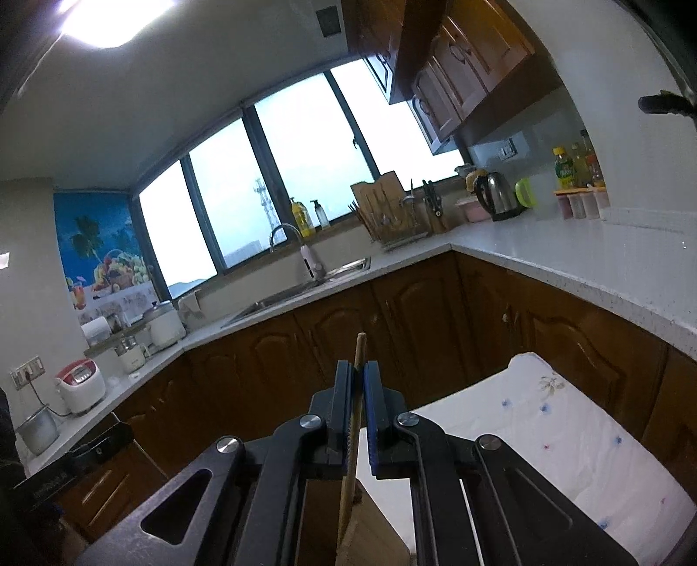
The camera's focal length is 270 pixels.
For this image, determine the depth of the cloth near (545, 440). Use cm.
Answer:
It's 18.8 centimetres away.
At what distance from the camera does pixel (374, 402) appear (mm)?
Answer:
The camera is 87 millimetres from pixel (374, 402).
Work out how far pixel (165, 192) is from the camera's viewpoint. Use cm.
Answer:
Looks like 157.6 centimetres.
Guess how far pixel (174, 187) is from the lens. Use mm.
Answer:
Roughly 1566 millimetres from the viewpoint.
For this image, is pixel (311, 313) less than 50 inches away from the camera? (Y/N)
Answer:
Y
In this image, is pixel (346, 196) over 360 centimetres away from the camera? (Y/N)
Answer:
N
